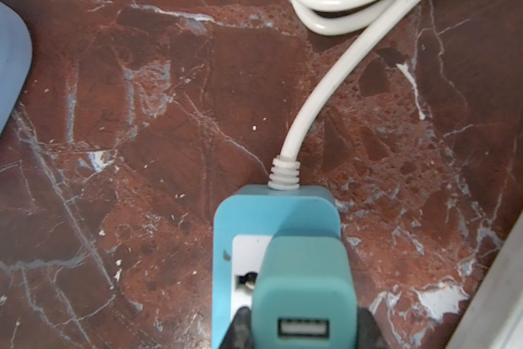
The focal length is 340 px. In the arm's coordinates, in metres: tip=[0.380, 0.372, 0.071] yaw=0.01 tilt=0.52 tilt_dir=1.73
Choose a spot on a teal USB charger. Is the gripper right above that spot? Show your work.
Teal USB charger: pixel (301, 285)
Going straight down, the gripper lands at: (294, 324)
Gap right in the picture ≈ 0.003 m
Gap up in the picture ≈ 0.016 m
Picture right, in the arm's axes = (cos(yaw), sin(yaw)) = (cos(0.01), sin(0.01)) = (1.000, 0.010)
Picture up, in the arm's axes = (-sin(yaw), cos(yaw)) = (-0.010, 1.000)
Move = gap right · picture right + gap up · picture up = 0.003 · (1.000, 0.010) + 0.016 · (-0.010, 1.000) = (0.003, 0.016) m
New position = tip + move = (0.380, 0.372) + (0.003, 0.016) = (0.383, 0.388) m
Distance to move = √(0.003² + 0.016²) = 0.016 m
Lined up (within 0.02 m)? 0.016 < 0.02, so yes
